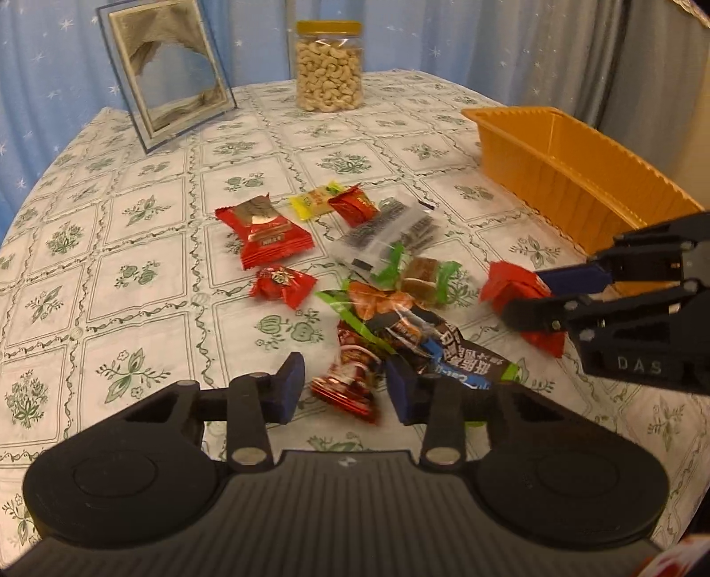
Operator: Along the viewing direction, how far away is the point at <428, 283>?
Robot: I'd estimate 180 mm.
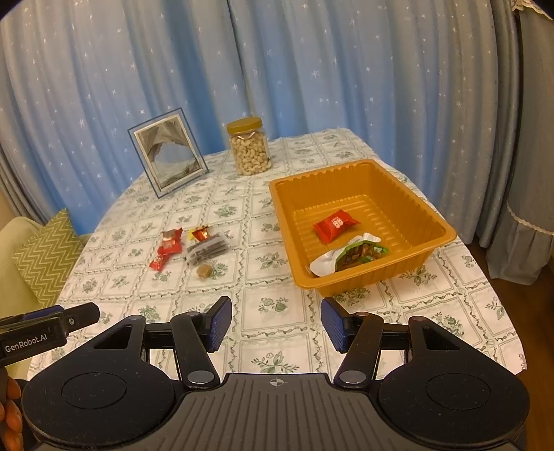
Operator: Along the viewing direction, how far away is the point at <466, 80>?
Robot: I'd estimate 756 mm.
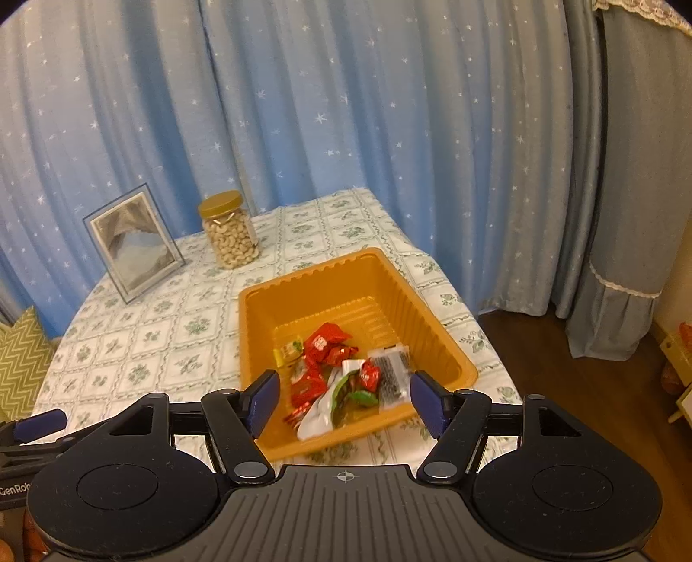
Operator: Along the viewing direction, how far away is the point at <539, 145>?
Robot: I'd estimate 903 mm.
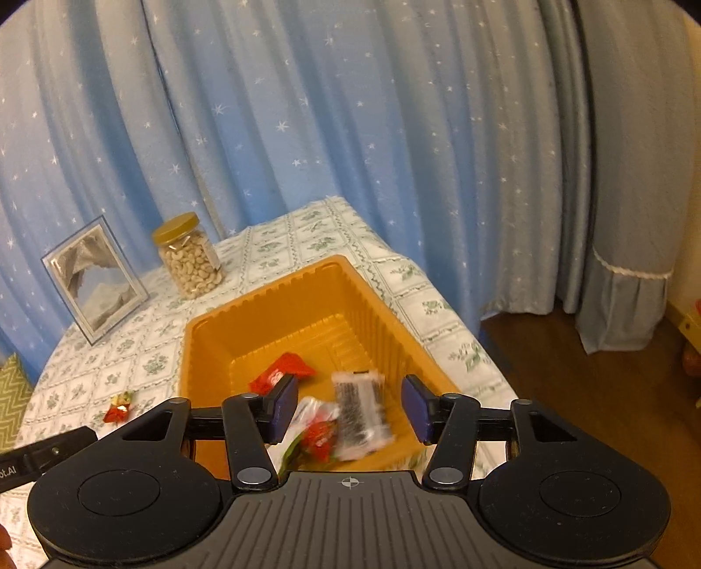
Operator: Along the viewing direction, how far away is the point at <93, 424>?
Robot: I'd estimate 353 mm.
